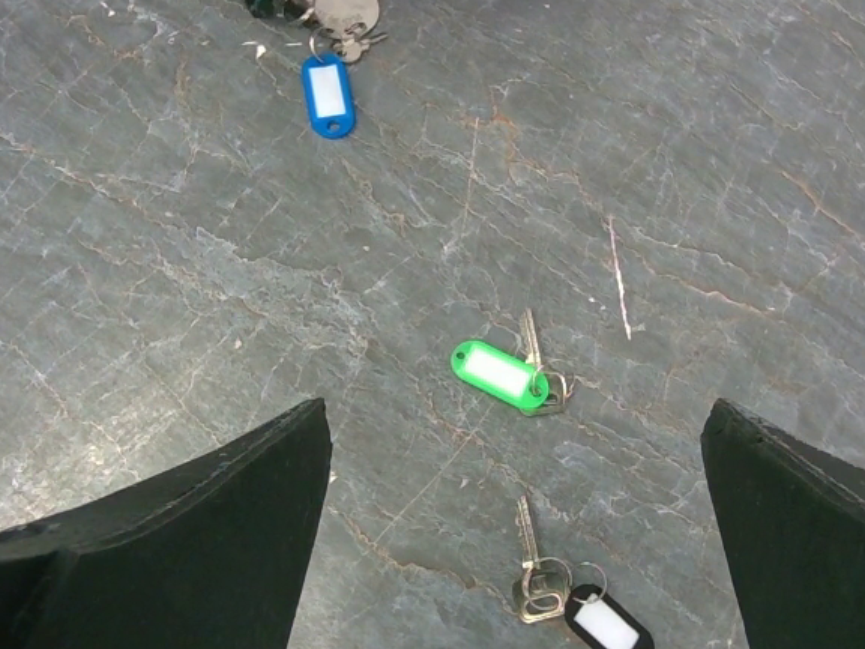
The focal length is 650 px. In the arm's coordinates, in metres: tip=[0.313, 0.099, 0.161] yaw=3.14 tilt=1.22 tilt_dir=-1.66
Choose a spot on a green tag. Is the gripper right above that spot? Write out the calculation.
Green tag: at (491, 370)
Going straight down, the gripper lands at: (440, 480)
Error right in the picture: about 0.021 m
Error up in the picture: about 0.050 m
Picture right, in the arm's axes = (cos(yaw), sin(yaw)) = (cos(3.14), sin(3.14)) = (-1.000, 0.002)
Picture up, in the arm's axes = (-sin(yaw), cos(yaw)) = (-0.002, -1.000)
Move = error right * picture right + error up * picture up = 0.021 * (-1.000, 0.002) + 0.050 * (-0.002, -1.000) = (-0.021, -0.050) m
Goal = tip + move = (0.313, 0.099) + (-0.021, -0.050) = (0.292, 0.049) m
Length of the move = sqrt((-0.021)^2 + (-0.050)^2) = 0.054 m
Lined up (within 0.02 m)? 0.054 >= 0.02, so no
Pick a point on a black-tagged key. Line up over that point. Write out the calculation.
Black-tagged key: at (607, 628)
Going straight down, the gripper lands at: (440, 480)
Error right in the picture: about 0.074 m
Error up in the picture: about -0.063 m
Picture right, in the arm's axes = (cos(yaw), sin(yaw)) = (cos(3.14), sin(3.14)) = (-1.000, 0.002)
Picture up, in the arm's axes = (-sin(yaw), cos(yaw)) = (-0.002, -1.000)
Move = error right * picture right + error up * picture up = 0.074 * (-1.000, 0.002) + (-0.063) * (-0.002, -1.000) = (-0.074, 0.063) m
Goal = tip + move = (0.313, 0.099) + (-0.074, 0.063) = (0.239, 0.162) m
Length of the move = sqrt((-0.074)^2 + 0.063^2) = 0.097 m
Already lined up (within 0.02 m)? 0.097 >= 0.02, so no
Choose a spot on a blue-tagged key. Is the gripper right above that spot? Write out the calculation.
Blue-tagged key: at (328, 96)
Going straight down, the gripper lands at: (440, 480)
Error right in the picture: about -0.065 m
Error up in the picture: about 0.186 m
Picture right, in the arm's axes = (cos(yaw), sin(yaw)) = (cos(3.14), sin(3.14)) = (-1.000, 0.002)
Picture up, in the arm's axes = (-sin(yaw), cos(yaw)) = (-0.002, -1.000)
Move = error right * picture right + error up * picture up = -0.065 * (-1.000, 0.002) + 0.186 * (-0.002, -1.000) = (0.065, -0.186) m
Goal = tip + move = (0.313, 0.099) + (0.065, -0.186) = (0.378, -0.087) m
Length of the move = sqrt(0.065^2 + (-0.186)^2) = 0.197 m
Lined up (within 0.02 m)? 0.197 >= 0.02, so no
